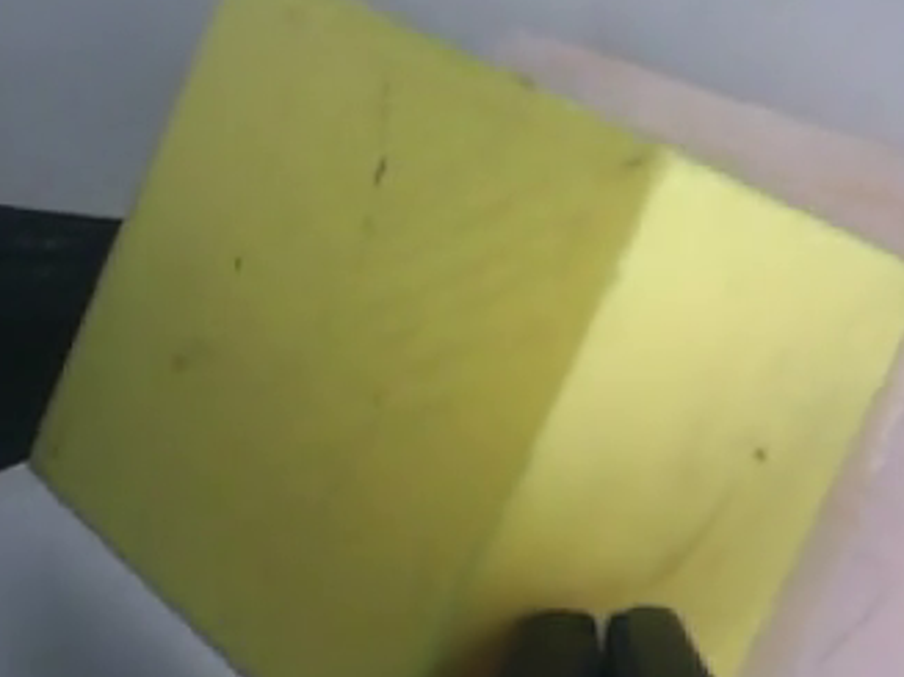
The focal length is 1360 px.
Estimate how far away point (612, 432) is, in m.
0.118
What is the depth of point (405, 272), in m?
0.122
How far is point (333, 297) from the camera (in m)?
0.127
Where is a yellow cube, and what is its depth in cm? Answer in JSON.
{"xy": [438, 360], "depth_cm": 11.8}
